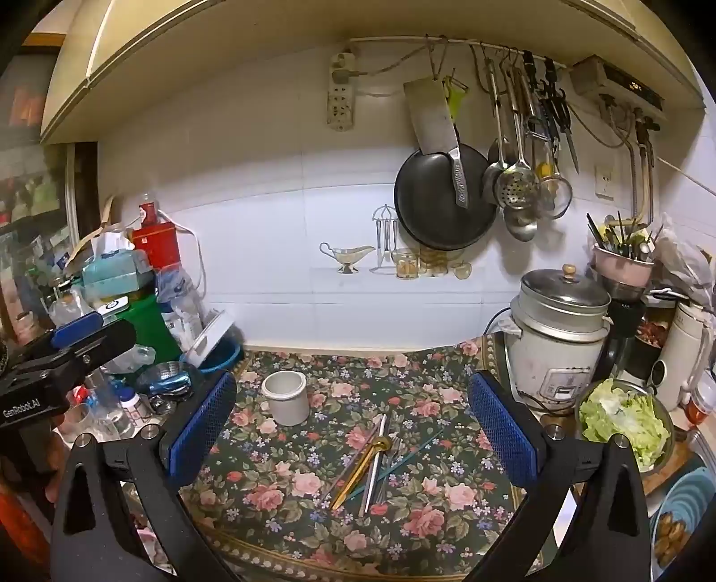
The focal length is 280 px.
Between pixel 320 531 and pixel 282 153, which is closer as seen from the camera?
pixel 320 531

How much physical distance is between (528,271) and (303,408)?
637mm

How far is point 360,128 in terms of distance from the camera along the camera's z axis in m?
0.550

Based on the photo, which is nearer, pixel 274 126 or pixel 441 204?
pixel 441 204

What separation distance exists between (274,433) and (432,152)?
0.656m

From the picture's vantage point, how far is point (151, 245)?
637 mm

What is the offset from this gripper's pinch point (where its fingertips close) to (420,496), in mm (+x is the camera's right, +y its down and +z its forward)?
(115, 290, 225)

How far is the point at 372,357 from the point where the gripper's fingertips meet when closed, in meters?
0.626

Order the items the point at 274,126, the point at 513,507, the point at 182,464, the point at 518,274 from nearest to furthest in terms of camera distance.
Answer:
the point at 182,464, the point at 513,507, the point at 274,126, the point at 518,274

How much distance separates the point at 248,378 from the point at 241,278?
0.278 metres

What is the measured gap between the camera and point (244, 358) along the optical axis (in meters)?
0.776

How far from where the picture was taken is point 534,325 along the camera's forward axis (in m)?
0.458

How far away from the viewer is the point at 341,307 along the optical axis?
71.8 centimetres

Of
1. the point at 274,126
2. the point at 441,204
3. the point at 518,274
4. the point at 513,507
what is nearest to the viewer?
the point at 513,507

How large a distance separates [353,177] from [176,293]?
20.95 inches

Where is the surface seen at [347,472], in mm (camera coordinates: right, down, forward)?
(-5, 312, 419)

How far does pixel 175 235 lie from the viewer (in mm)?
705

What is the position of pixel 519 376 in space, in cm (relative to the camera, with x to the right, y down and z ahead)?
(37.0, 17.4, 50.3)

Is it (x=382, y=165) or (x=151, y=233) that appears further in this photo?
(x=151, y=233)

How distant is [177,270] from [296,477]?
619mm

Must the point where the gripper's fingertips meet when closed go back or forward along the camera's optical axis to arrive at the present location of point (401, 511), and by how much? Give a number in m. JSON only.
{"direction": "forward", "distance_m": 0.202}

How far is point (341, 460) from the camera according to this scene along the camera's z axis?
1.462 feet

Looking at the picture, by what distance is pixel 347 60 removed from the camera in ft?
1.487

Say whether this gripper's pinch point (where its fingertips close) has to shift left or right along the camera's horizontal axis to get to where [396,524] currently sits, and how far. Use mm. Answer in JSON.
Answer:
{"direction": "right", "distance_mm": 70}

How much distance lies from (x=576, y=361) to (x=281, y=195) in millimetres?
762

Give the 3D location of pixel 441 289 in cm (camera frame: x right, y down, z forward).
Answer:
(22.8, -1.7, 66.1)

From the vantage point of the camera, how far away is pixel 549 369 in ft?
1.436
